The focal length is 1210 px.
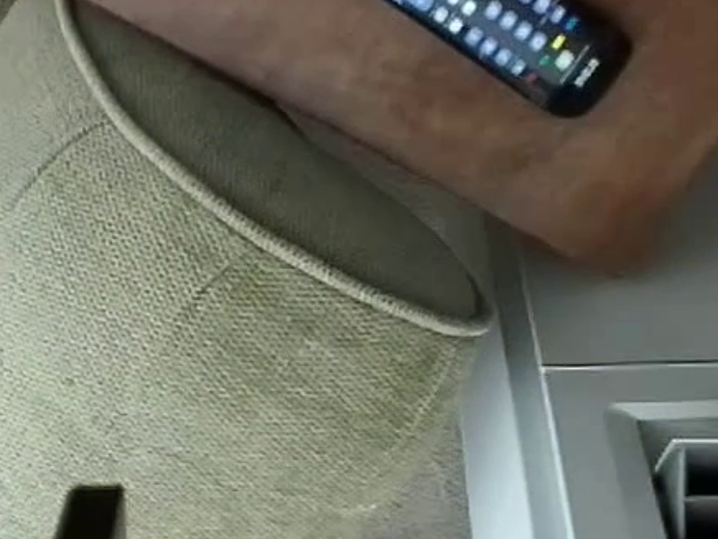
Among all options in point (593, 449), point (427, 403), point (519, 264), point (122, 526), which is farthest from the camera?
point (519, 264)

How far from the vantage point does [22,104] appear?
1.917ft

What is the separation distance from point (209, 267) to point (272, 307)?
0.106 ft

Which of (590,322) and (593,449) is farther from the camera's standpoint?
(590,322)

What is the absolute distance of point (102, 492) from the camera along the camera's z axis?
14.5 centimetres

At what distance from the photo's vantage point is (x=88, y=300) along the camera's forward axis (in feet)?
1.770

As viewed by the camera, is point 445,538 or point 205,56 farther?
point 445,538

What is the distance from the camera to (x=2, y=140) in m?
0.581

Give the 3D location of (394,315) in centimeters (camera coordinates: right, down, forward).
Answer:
(1.5, 2.1, 54.0)

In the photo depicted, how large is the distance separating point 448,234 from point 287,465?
6.99 inches

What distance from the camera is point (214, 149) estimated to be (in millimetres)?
547

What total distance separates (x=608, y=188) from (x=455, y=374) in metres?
0.125

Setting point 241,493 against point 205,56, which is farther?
point 205,56

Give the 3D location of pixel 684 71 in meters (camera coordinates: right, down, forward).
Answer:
(0.152, -0.092, 0.604)

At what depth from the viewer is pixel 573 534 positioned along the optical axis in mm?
484

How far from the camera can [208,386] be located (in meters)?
0.538

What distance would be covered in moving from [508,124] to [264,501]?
8.72 inches

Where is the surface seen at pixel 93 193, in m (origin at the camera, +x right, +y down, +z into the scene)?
(-0.121, -0.034, 0.544)

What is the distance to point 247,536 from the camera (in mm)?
573

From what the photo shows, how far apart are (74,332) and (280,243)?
104 mm

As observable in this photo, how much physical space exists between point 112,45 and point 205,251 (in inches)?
5.22

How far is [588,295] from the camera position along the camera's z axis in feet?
2.090

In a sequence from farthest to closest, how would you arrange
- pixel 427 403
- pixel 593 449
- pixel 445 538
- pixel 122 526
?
pixel 445 538
pixel 427 403
pixel 593 449
pixel 122 526
